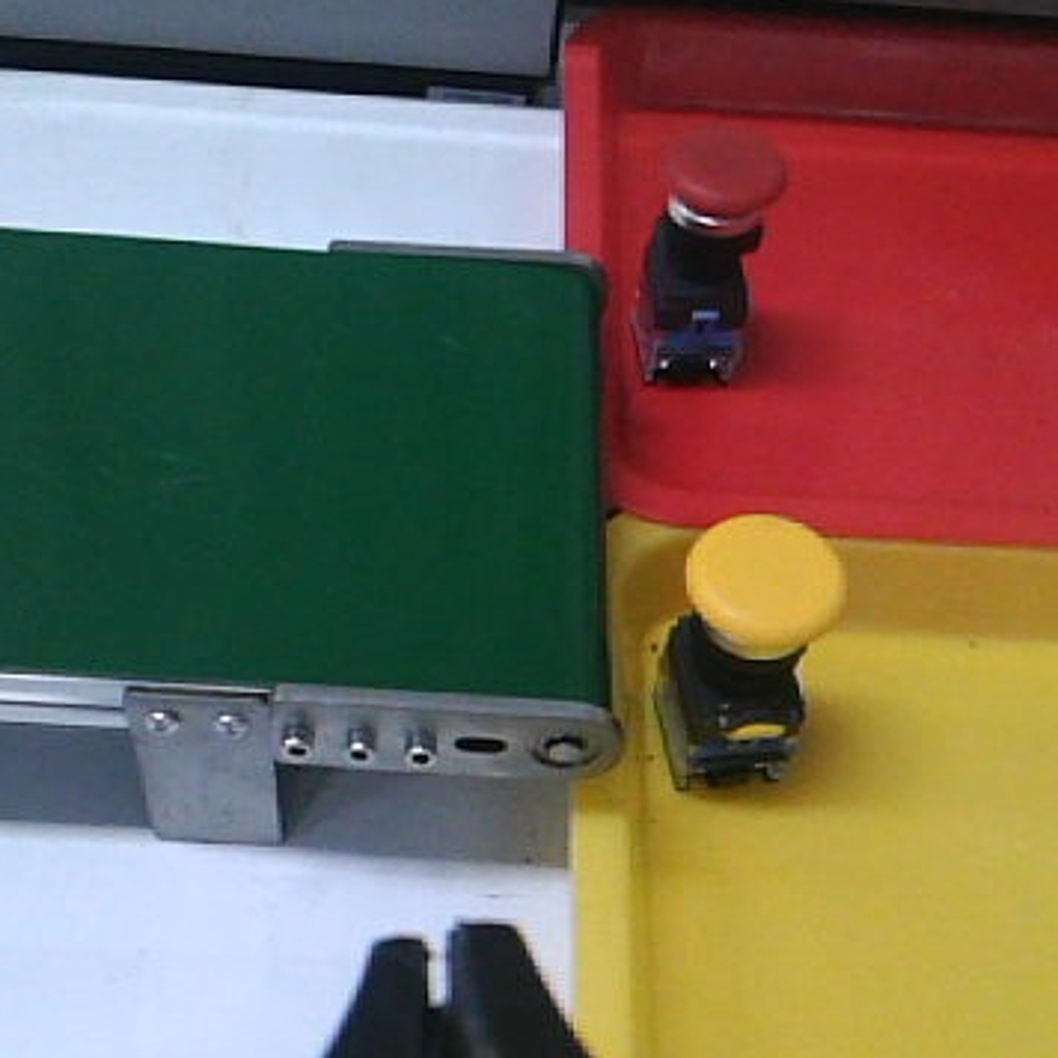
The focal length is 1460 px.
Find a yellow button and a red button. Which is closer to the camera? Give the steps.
Yellow button: at (765, 583), depth ≈ 34.1 cm
Red button: at (720, 182), depth ≈ 42.8 cm
Depths: 34.1 < 42.8
Closer to the camera: yellow button
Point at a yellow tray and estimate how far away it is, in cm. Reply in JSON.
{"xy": [1041, 1008], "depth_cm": 36.1}
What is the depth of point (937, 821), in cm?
39.1
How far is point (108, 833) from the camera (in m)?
0.39
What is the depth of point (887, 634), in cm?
42.6
